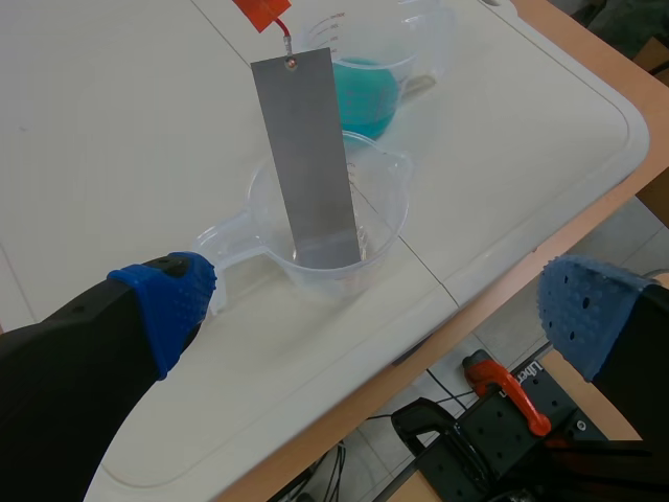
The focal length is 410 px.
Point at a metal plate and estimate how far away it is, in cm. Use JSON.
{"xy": [298, 96], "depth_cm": 22.9}
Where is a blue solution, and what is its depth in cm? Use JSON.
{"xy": [368, 93], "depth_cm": 31.8}
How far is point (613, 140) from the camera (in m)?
0.370
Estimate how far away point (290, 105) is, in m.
0.231
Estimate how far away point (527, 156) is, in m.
0.360
